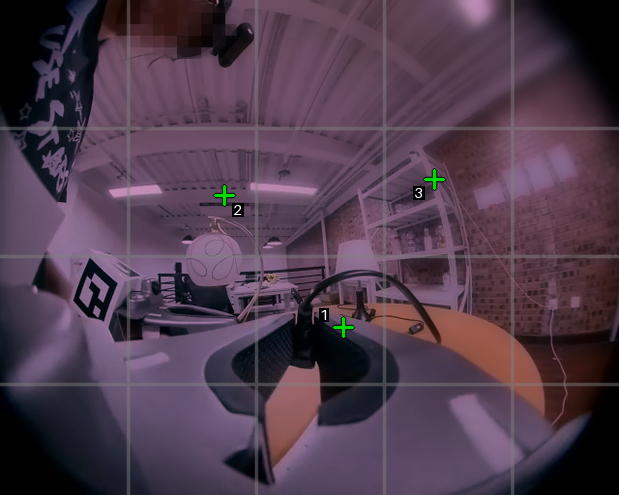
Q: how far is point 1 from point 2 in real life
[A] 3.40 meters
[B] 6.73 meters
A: [A] 3.40 meters
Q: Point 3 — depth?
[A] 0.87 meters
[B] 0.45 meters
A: [A] 0.87 meters
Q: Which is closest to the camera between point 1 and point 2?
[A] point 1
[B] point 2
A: [A] point 1
